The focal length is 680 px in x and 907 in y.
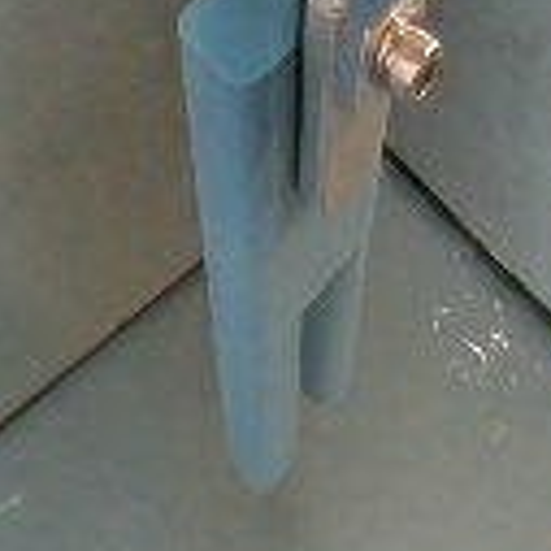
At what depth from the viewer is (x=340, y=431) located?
357 millimetres

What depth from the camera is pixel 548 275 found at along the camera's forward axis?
0.389m

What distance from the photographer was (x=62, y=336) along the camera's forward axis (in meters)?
0.349

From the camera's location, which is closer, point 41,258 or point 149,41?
point 41,258

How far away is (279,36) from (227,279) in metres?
0.058

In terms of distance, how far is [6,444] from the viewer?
1.111 ft

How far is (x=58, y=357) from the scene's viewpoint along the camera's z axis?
34.9cm

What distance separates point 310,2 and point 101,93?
24.4 centimetres

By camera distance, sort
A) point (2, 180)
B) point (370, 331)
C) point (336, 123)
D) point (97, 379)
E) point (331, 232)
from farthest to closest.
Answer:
point (370, 331) → point (97, 379) → point (2, 180) → point (331, 232) → point (336, 123)

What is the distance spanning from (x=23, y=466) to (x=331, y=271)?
209 millimetres

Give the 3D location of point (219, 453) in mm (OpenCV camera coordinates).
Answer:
(-29, 68, 347)

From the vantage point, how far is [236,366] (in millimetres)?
202

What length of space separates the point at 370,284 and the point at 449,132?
8.9cm

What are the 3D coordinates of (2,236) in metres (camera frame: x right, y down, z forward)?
(-0.135, -0.015, 0.328)

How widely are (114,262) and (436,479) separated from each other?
7.38 inches

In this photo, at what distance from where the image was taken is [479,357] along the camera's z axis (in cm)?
38.3

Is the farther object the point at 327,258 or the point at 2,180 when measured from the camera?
the point at 2,180

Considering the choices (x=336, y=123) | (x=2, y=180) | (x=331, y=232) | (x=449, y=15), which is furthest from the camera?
(x=449, y=15)

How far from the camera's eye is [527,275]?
0.395 meters

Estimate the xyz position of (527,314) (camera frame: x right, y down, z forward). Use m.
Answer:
(0.146, 0.017, 0.398)

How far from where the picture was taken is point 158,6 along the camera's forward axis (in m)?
0.363

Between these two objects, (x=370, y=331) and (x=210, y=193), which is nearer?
(x=210, y=193)

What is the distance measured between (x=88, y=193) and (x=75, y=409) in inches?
3.35
